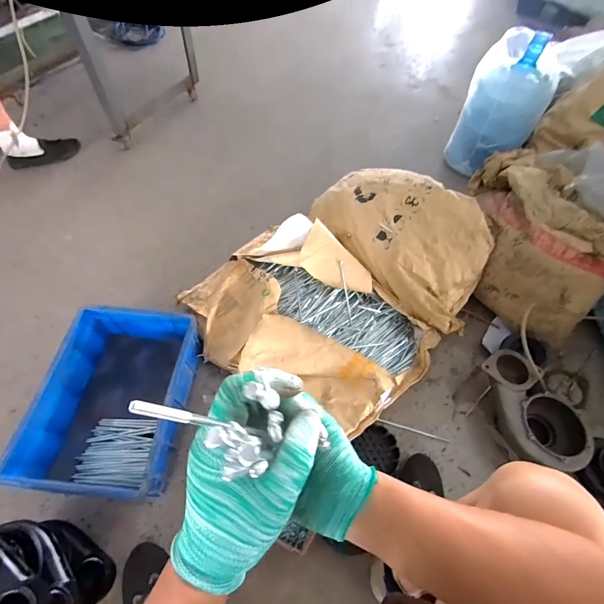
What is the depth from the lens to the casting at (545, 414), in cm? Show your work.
Edge pixels: (481, 364), (584, 468)
Physical size across the view ≈ 36.3 cm
Size in pixels = √((584 − 481)² + (468 − 364)²) = 146 px
Focal length ≈ 320 px
Distance = focal length × physical size ÷ size in pixels = 320 × 36.3 ÷ 146 = 79.6 cm
